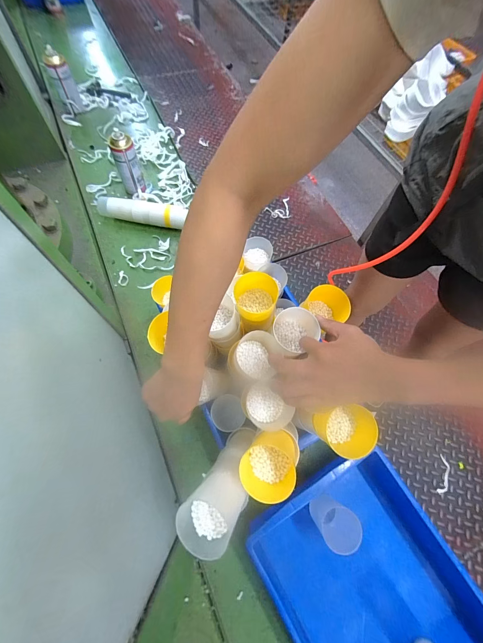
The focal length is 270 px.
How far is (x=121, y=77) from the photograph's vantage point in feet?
3.54

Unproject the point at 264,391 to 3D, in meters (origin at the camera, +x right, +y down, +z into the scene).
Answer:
(0.033, 0.101, 0.386)

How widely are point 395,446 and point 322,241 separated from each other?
36.37 inches

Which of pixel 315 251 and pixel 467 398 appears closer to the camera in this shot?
pixel 467 398

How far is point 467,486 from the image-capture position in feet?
3.05

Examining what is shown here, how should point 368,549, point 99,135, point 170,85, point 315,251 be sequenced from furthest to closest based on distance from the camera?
1. point 170,85
2. point 315,251
3. point 99,135
4. point 368,549

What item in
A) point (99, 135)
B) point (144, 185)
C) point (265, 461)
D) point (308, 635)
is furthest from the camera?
point (99, 135)

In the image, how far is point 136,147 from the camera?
92.2 cm

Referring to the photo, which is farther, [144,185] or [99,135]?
[99,135]

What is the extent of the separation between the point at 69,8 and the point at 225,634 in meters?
2.39

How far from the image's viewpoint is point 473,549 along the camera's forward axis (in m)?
0.85

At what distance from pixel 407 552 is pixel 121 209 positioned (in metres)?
1.02

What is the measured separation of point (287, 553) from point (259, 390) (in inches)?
13.26

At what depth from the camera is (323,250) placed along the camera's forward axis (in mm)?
1296

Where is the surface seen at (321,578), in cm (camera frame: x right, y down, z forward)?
(14.2, 45.4, 47.2)

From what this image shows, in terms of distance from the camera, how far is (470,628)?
0.47 meters

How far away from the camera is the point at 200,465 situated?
0.54 metres

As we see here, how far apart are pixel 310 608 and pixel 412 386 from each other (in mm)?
447

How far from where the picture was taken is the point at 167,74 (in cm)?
178.6

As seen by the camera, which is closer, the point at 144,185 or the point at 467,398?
the point at 467,398

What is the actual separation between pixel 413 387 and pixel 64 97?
4.296ft

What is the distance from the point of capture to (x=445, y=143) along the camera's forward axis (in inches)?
15.96

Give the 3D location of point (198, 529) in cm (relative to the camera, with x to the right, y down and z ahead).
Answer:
(-4.9, 24.1, 31.0)
